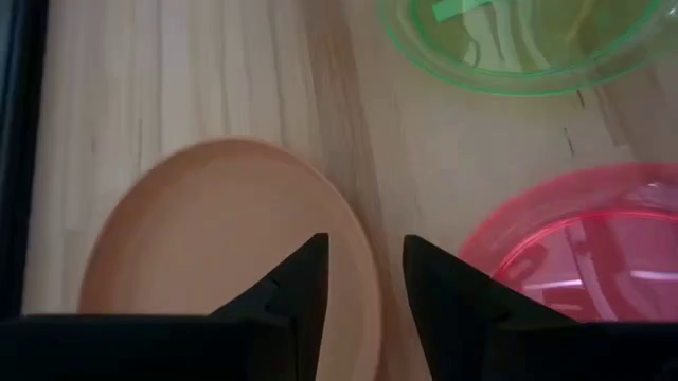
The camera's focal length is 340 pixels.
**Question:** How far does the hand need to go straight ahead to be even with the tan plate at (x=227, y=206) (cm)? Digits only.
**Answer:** 9.6

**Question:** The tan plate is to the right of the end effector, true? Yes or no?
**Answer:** no

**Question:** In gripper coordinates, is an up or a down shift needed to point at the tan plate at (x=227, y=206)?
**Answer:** down

